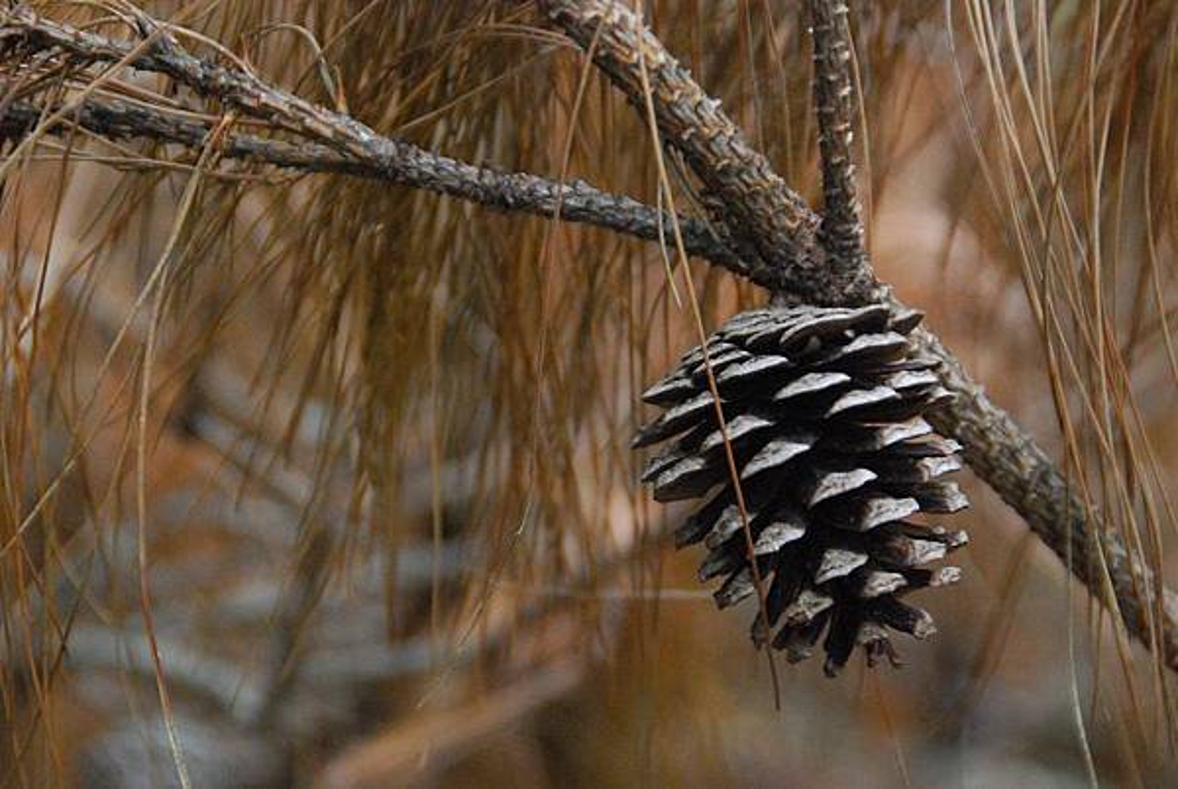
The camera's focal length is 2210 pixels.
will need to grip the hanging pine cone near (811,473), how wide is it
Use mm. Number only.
66

